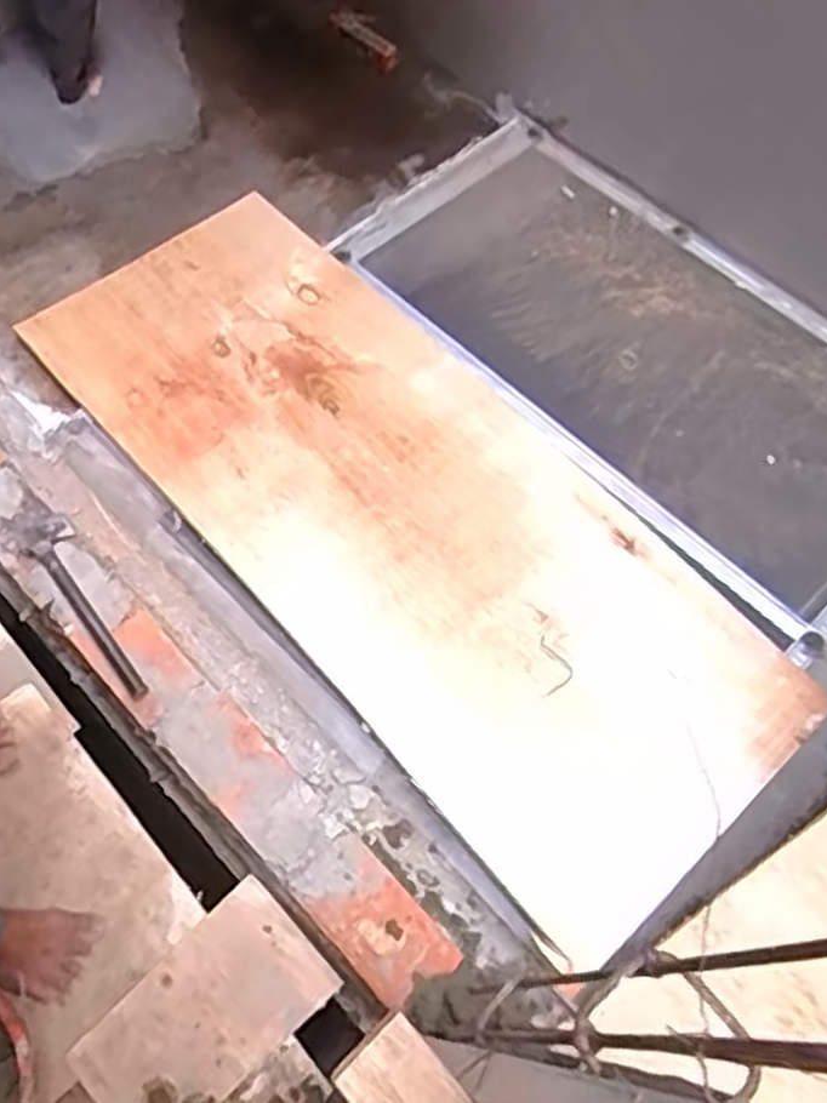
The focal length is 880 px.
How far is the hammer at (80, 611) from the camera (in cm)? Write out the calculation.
Edge pixels: (39, 537), (148, 690)
Real size parallel to the image plane ≈ 24.4 cm
Apparent size = √((148 − 39)² + (690 − 537)²) = 188 px
Depth = focal length × real size / apparent size = 880 × 24.4 / 188 = 114.2 cm
